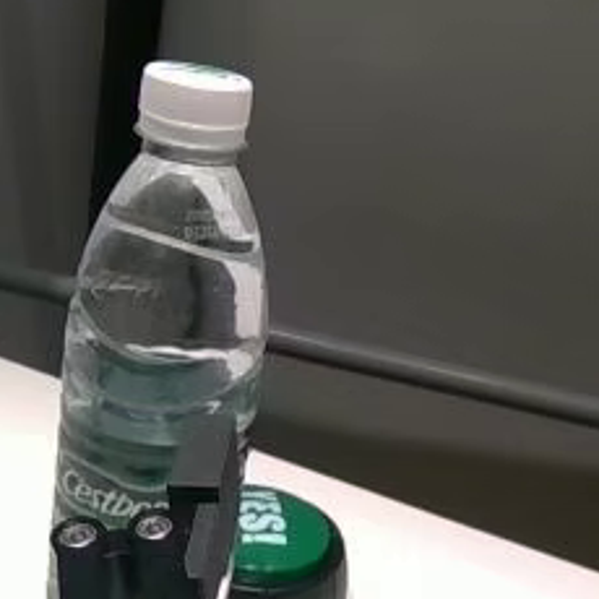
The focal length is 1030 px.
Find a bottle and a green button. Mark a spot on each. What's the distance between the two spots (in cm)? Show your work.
Bottle: at (162, 347), depth ≈ 28.4 cm
Green button: at (285, 537), depth ≈ 41.2 cm
Gap across the image ≈ 8.2 cm
Depth gap = 41.2 − 28.4 = 12.8 cm
Distance = √(gap across the image² + depth gap²) = √(8.2² + 12.8²) = 15.2 cm
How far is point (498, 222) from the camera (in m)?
0.929
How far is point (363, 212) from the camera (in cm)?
95.1
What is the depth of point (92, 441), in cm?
29.6
